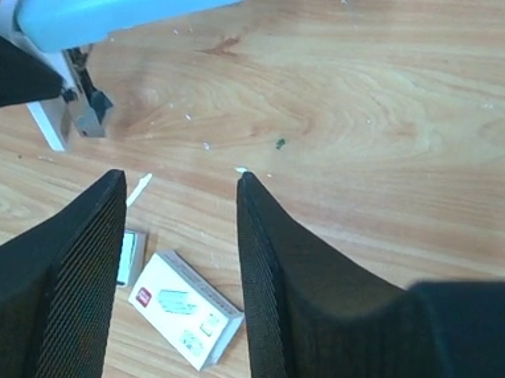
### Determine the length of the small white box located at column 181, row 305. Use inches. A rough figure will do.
about 2 inches

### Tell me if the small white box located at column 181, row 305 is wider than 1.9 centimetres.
yes

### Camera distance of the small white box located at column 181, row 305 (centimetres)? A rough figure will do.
about 28 centimetres

